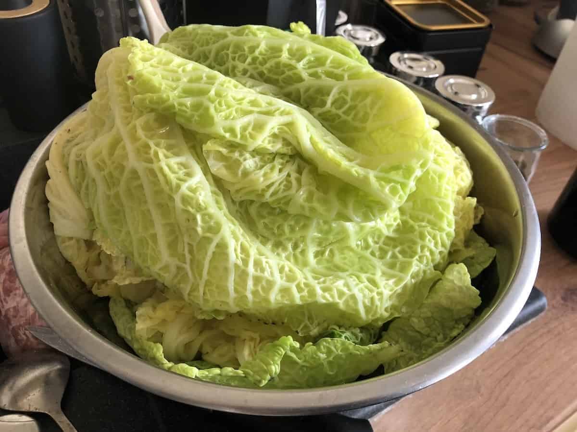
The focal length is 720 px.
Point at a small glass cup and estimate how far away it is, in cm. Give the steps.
Position in the image: (518, 140)
Endpoints: (493, 114), (537, 161)
Apparent size = √((537 − 493)² + (161 − 114)²) = 64 px
Actual size ≈ 5.3 cm
Distance = focal length × actual size ÷ apparent size = 720 × 5.3 ÷ 64 = 59.6 cm
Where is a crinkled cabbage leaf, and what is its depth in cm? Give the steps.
Position in the image: (264, 210)
Endpoints: (60, 133), (475, 293)
Apparent size = √((475 − 60)² + (293 − 133)²) = 445 px
Actual size ≈ 22.6 cm
Distance = focal length × actual size ÷ apparent size = 720 × 22.6 ÷ 445 = 36.6 cm
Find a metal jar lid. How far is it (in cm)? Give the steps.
Position in the image: (466, 94)
Endpoints: (436, 78), (490, 106)
Apparent size = √((490 − 436)² + (106 − 78)²) = 61 px
Actual size ≈ 4.9 cm
Distance = focal length × actual size ÷ apparent size = 720 × 4.9 ÷ 61 = 57.8 cm
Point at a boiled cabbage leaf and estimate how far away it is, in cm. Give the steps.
Position in the image: (433, 319)
Endpoints: (386, 369), (470, 277)
Apparent size = √((470 − 386)² + (369 − 277)²) = 125 px
Actual size ≈ 6.7 cm
Distance = focal length × actual size ÷ apparent size = 720 × 6.7 ÷ 125 = 38.6 cm
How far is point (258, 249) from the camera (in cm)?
35.7
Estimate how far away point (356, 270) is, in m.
0.378
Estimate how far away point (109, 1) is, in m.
0.510
